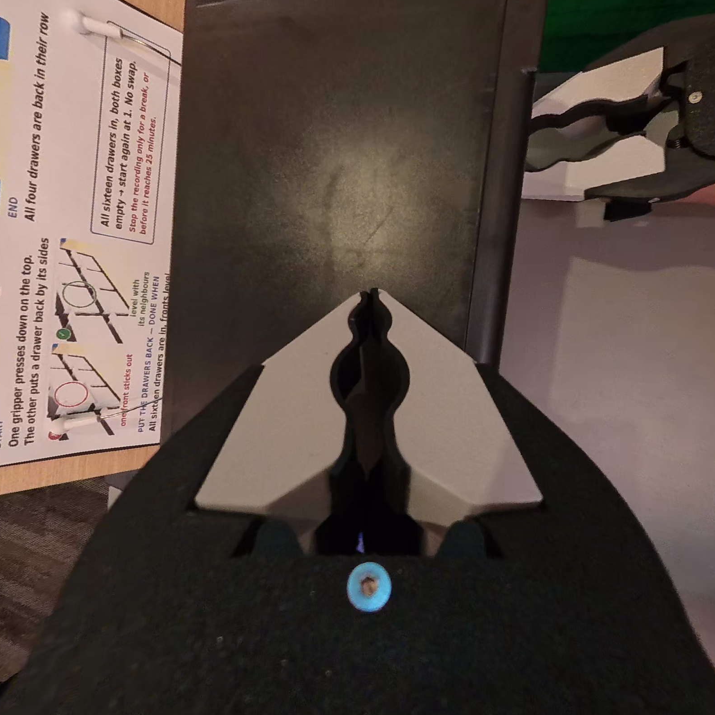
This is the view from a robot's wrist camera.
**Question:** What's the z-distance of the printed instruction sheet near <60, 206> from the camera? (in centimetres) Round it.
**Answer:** ~22 centimetres

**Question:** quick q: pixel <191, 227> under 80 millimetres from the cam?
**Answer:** no

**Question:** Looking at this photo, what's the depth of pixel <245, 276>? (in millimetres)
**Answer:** ~171 millimetres

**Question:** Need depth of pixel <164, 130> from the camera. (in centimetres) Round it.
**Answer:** ~24 centimetres

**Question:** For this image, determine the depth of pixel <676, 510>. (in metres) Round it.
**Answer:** ~0.31 metres

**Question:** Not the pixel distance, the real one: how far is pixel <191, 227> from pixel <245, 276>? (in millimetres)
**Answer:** ~39 millimetres

